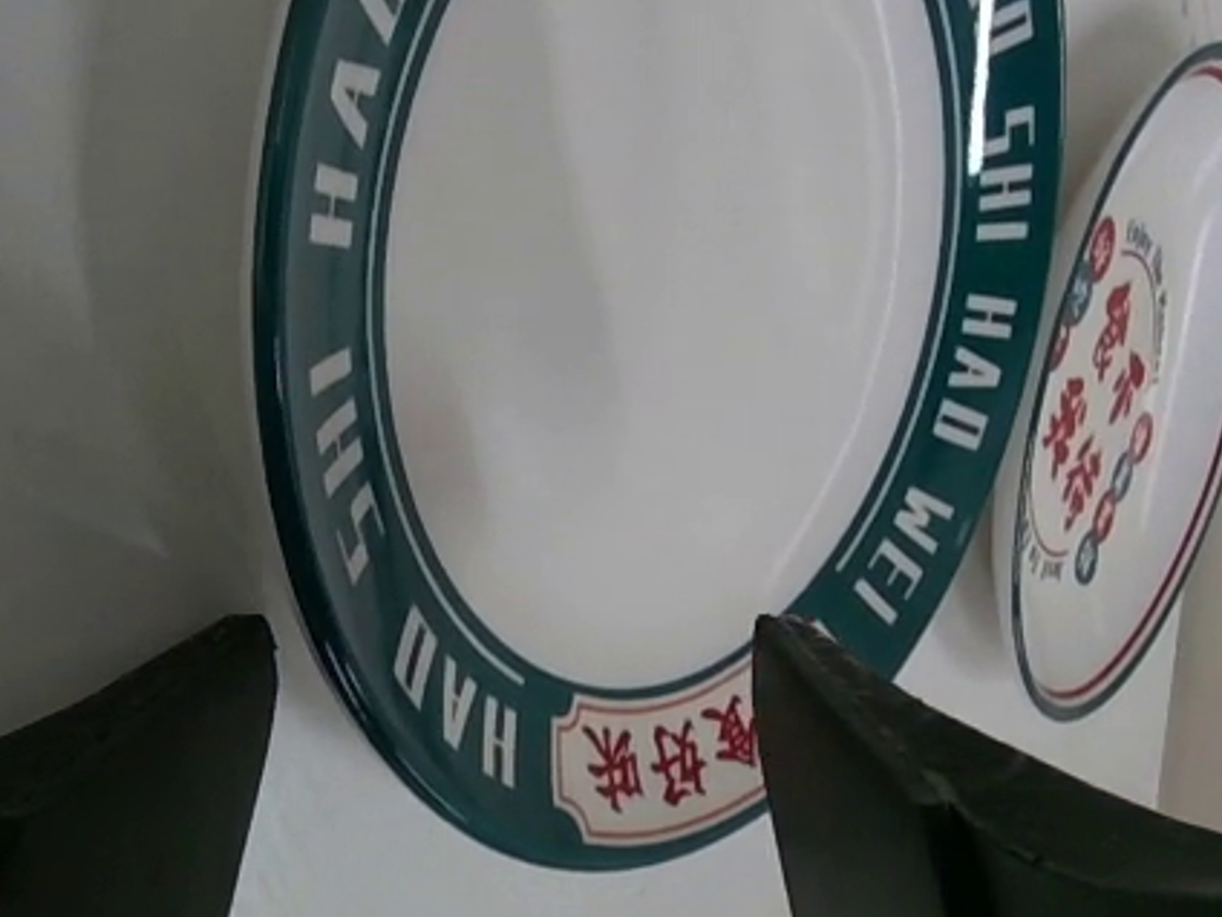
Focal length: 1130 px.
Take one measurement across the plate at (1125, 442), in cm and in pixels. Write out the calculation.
True size ≈ 19.4 cm
Edge pixels: (1060, 719), (1218, 45)
Apparent size = √((1218 - 1060)² + (719 - 45)²) = 692 px
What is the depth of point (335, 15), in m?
0.11
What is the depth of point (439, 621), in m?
0.16
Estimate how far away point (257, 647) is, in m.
0.14
